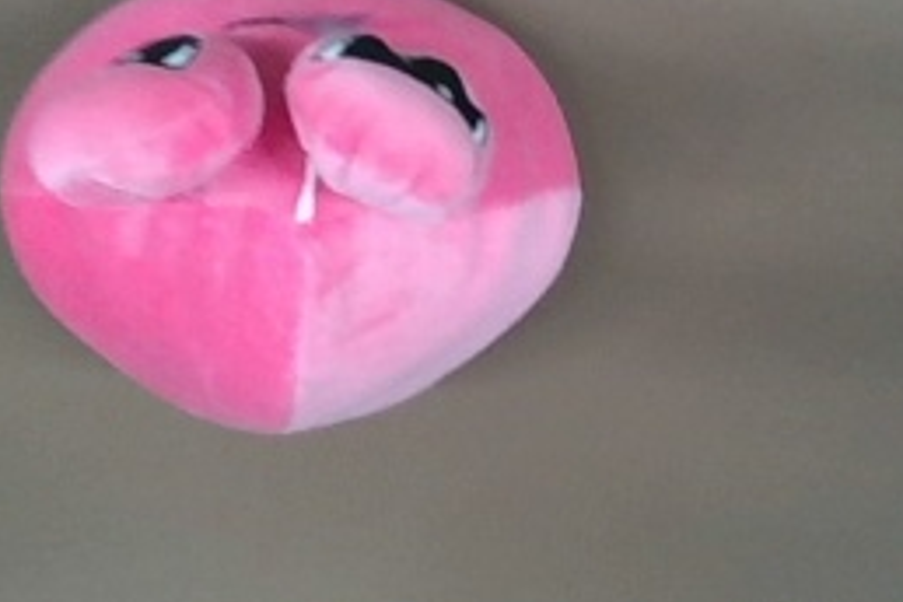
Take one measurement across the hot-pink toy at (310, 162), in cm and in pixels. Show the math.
True size ≈ 15.4 cm
Edge pixels: (112, 361), (461, 12)
Size in pixels = √((461 − 112)² + (361 − 12)²) = 494 px
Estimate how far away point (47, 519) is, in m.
0.561
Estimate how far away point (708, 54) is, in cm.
50.5
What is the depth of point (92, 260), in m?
0.396
